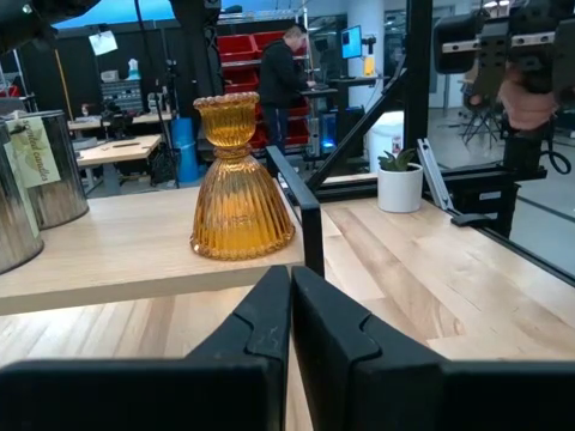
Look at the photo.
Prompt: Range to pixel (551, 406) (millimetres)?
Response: 38

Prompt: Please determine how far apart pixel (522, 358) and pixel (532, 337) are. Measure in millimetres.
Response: 38

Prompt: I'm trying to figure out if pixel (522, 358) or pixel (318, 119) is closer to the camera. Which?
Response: pixel (522, 358)

